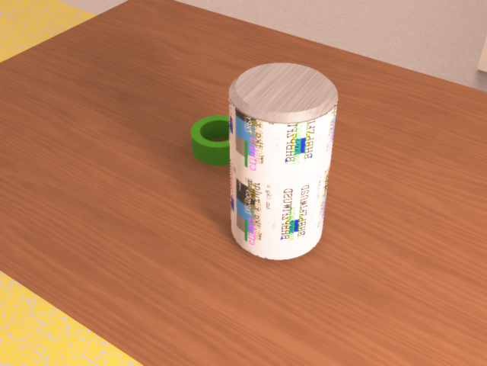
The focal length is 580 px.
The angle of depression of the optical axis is 40 degrees.
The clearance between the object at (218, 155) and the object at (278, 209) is 0.054 metres.
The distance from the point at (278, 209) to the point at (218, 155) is 0.125 metres.
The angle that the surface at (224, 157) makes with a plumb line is 0 degrees.
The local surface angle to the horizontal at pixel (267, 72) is 0 degrees.
